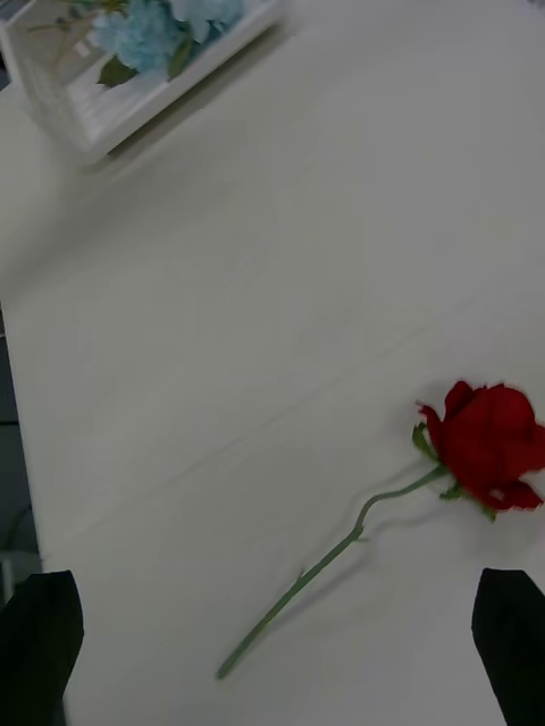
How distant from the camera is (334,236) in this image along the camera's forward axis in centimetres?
45.0

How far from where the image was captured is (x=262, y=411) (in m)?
0.414

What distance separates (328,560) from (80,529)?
25.8 cm

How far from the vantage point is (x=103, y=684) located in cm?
38.3

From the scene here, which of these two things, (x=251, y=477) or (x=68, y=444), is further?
(x=68, y=444)

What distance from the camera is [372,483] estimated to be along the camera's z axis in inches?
13.98

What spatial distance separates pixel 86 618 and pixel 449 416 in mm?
370

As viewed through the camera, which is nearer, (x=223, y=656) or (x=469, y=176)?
(x=223, y=656)

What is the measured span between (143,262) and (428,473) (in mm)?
401

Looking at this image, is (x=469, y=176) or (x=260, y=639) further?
(x=469, y=176)

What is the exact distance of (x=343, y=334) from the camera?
40.9 cm

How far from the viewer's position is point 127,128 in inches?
23.91

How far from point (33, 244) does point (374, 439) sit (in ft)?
1.872

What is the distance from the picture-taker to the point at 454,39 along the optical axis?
0.477m

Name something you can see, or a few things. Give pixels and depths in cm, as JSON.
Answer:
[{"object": "rose", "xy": [487, 445], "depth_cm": 27.4}, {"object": "stem", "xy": [317, 566], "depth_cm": 35.0}]

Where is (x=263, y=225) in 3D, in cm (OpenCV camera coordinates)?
(-0.3, -15.4, 49.1)

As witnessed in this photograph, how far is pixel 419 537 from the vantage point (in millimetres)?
329

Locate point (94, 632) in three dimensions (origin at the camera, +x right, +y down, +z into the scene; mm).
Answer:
(-157, 245, 403)
